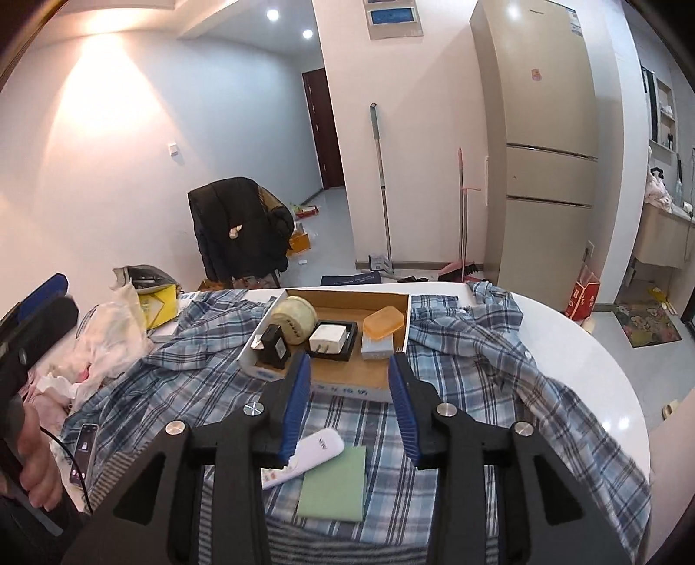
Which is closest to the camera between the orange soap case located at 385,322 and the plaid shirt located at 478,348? The plaid shirt
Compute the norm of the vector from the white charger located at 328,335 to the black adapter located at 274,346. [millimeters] About 82 mm
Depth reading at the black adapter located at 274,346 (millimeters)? About 372 mm
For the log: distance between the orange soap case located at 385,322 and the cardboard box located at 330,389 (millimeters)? About 128 mm
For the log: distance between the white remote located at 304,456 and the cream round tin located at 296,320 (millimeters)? About 202 mm
